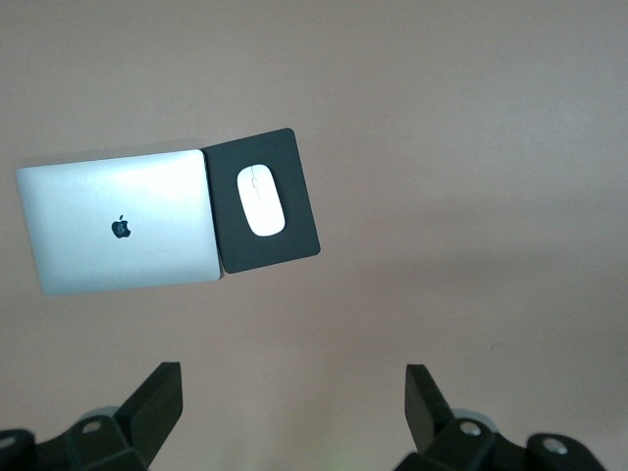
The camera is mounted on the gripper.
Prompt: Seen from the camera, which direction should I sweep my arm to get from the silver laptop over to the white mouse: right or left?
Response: right

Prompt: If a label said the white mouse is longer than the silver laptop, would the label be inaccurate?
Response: yes

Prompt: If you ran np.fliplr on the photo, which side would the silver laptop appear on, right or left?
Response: right

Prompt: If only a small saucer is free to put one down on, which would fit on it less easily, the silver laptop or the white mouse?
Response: the silver laptop

